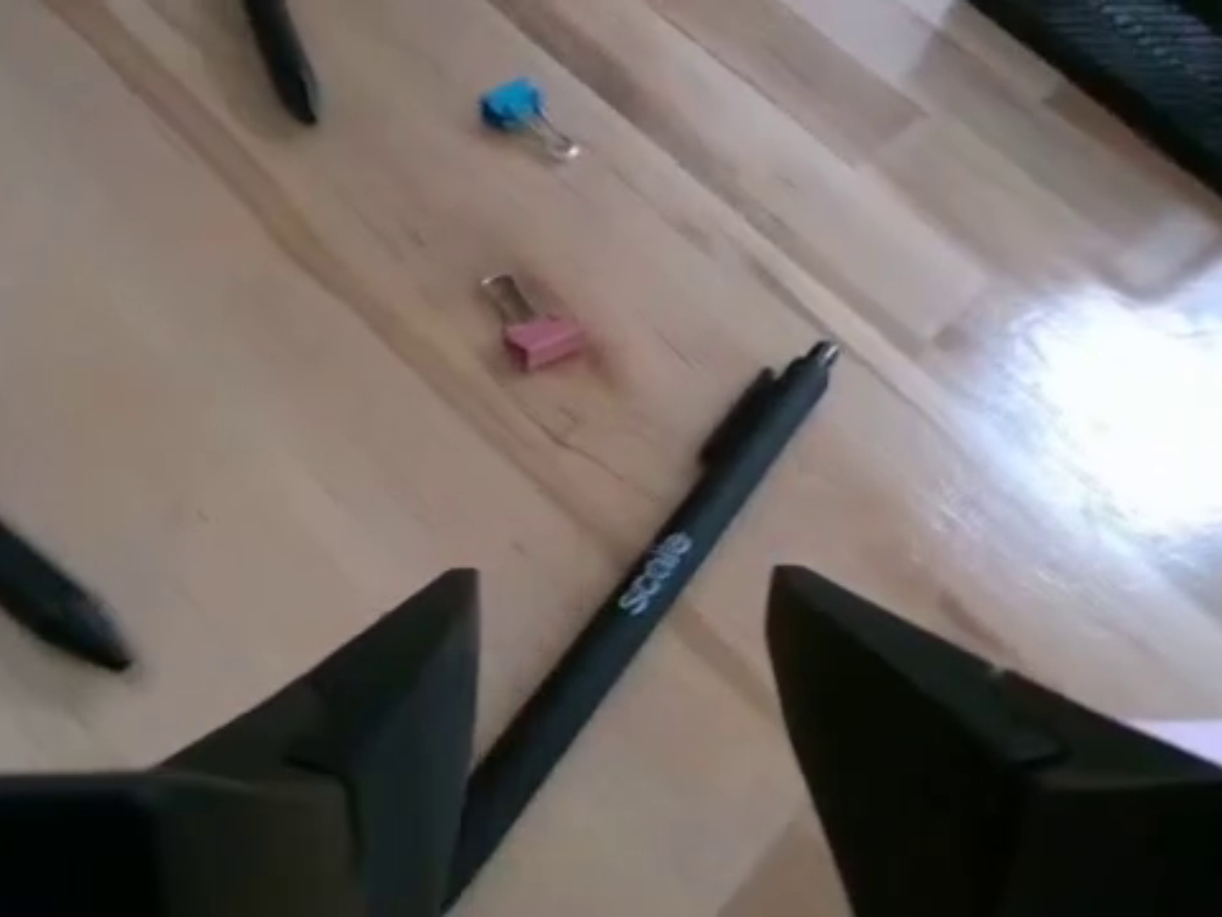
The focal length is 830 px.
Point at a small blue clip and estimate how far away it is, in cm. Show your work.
Position in the image: (510, 105)
Opposite edges: (497, 90), (567, 160)
Apparent span = sqrt((567 - 497)^2 + (160 - 90)^2) = 99 px
True span ≈ 2.5 cm
Depth = focal length * true span / apparent span = 830 * 2.5 / 99 = 21.0 cm
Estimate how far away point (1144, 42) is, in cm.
27.8
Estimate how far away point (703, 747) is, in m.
0.14
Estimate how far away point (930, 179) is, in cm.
23.0
